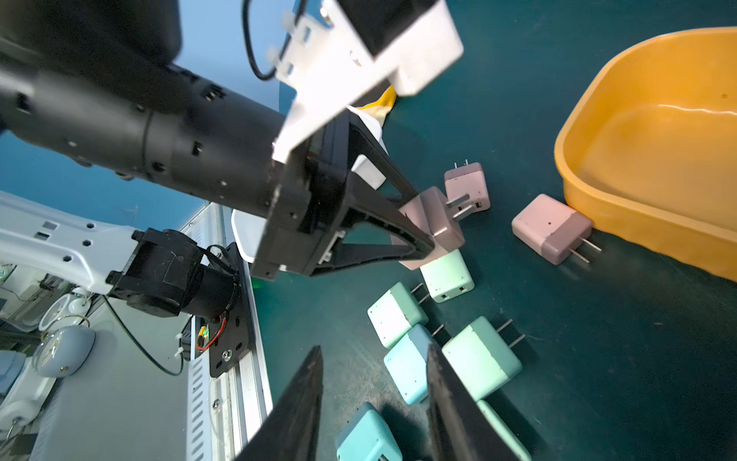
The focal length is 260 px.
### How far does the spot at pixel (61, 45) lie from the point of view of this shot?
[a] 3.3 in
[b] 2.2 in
a

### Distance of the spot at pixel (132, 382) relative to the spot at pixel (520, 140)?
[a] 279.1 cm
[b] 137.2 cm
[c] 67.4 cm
c

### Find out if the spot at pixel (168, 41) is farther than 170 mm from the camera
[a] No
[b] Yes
a

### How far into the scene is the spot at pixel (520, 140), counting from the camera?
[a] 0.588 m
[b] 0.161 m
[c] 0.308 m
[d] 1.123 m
c

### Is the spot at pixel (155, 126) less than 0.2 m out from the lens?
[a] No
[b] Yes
b

